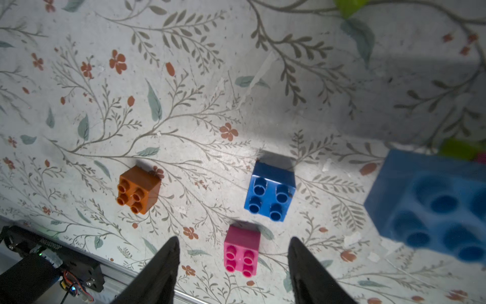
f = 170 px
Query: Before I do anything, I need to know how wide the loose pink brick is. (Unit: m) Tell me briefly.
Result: The estimated width of the loose pink brick is 0.031 meters.
